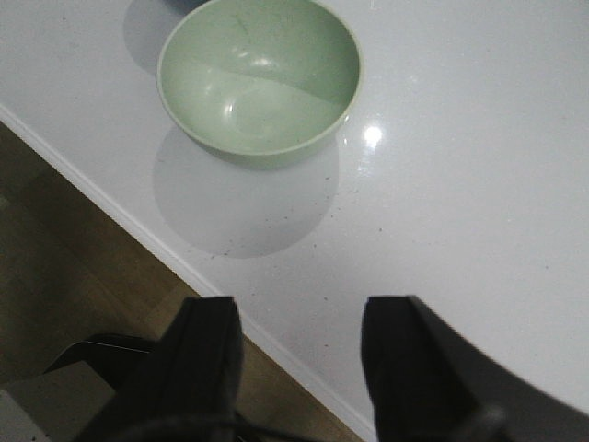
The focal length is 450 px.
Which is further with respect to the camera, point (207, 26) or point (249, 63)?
point (249, 63)

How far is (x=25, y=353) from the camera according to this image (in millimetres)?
1019

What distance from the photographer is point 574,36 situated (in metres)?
0.384

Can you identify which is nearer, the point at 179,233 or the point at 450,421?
the point at 450,421

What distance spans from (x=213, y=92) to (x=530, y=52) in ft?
0.858

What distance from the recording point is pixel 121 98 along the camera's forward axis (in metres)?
0.363

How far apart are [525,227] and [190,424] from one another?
0.301 m

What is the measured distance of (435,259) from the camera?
12.10 inches

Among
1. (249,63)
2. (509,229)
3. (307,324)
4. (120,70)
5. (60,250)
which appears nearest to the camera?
(307,324)

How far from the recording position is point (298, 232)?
12.43 inches

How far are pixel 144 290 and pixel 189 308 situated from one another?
3.384 ft

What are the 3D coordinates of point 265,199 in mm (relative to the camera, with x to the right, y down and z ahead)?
(-19, -8, 326)

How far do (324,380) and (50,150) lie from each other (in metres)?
0.260

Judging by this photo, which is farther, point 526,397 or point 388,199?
point 388,199

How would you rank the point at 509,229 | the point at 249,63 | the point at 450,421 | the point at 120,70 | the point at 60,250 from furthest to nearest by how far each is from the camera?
the point at 60,250 → the point at 120,70 → the point at 249,63 → the point at 509,229 → the point at 450,421

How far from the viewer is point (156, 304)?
1.059 meters

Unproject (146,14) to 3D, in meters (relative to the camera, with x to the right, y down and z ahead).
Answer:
(-0.126, -0.170, 0.397)

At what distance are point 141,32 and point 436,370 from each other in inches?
15.21

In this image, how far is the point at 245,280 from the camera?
0.303 m

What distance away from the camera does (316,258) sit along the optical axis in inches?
12.14

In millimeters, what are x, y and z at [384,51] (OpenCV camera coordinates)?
(77, -132, 379)

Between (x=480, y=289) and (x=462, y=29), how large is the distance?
22.5cm

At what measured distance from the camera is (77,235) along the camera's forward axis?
113.1 centimetres
